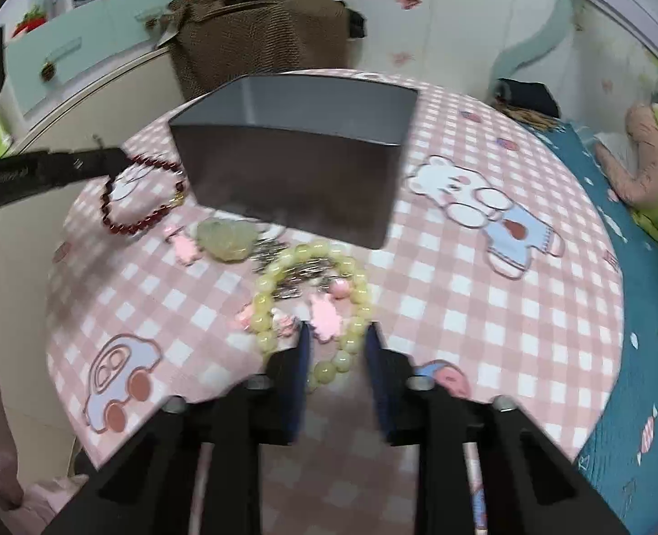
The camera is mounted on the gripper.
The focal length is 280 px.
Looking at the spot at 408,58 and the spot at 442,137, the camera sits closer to the spot at 442,137.
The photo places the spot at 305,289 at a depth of 5.7 inches.
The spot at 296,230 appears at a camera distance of 6.8 inches.
